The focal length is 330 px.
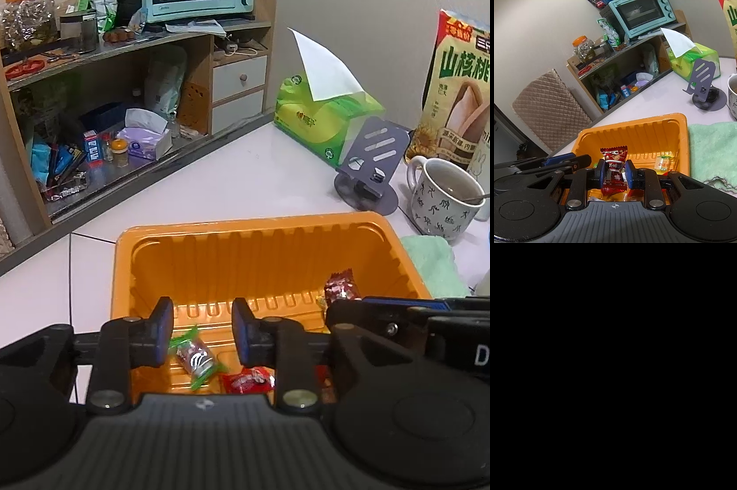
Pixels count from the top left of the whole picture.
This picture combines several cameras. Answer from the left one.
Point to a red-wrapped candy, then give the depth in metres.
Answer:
[248,380], 0.202 metres

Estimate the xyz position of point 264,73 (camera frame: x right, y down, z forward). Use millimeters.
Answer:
(82, -614, 1070)

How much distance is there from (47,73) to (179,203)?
1.529ft

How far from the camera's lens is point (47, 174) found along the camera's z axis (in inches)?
27.61

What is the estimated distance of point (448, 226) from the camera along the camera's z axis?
1.032 feet

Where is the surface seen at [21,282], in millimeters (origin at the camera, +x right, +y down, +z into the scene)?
(-202, 37, 250)

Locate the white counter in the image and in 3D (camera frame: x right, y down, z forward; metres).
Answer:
(213, 183), at (-0.036, -0.071, 0.374)

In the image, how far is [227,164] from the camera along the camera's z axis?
1.330 feet

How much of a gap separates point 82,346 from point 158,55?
1064 mm

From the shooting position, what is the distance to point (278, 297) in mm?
276

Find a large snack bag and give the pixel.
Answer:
[477, 91]

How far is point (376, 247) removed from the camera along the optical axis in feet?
0.839

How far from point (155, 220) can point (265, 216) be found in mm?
114

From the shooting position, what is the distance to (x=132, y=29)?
2.309 ft

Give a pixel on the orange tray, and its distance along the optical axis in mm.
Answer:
(306, 227), 244 mm

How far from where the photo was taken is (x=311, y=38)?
906mm

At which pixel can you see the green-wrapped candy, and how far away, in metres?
(197, 356), 0.218 metres

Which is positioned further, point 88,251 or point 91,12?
point 91,12

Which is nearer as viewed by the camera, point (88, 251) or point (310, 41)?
point (88, 251)

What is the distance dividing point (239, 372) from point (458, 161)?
0.443 metres

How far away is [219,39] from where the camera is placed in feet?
2.929
